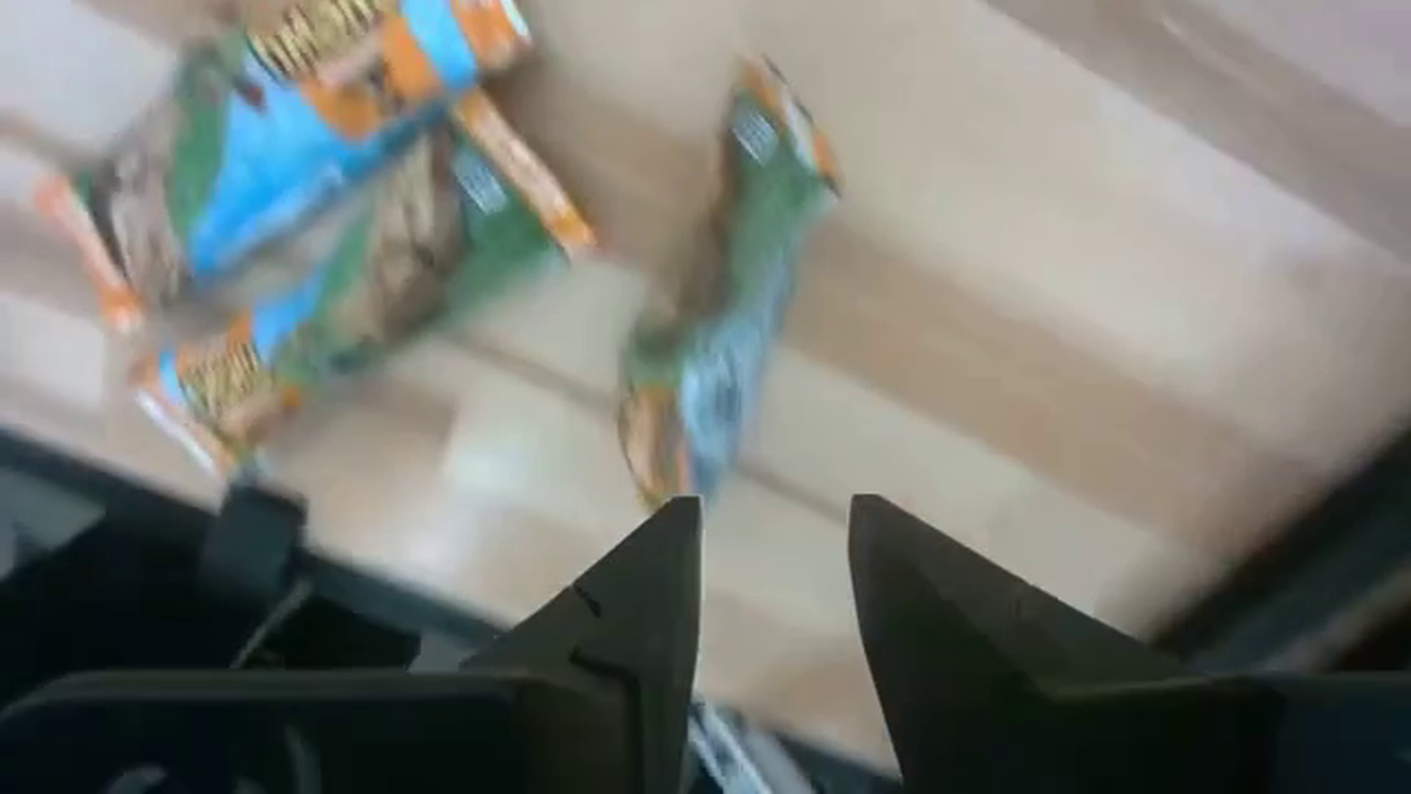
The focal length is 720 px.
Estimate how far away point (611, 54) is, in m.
0.159
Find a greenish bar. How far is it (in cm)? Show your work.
Location: (724, 279)
Edge pixels: (644, 497), (799, 101)
Apparent size = √((799 - 644)² + (497 - 101)²) = 425 px
True size ≈ 10.5 cm
Depth = focal length × true size / apparent size = 720 × 10.5 / 425 = 17.8 cm
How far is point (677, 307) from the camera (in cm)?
18.5
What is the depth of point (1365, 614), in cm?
20.5
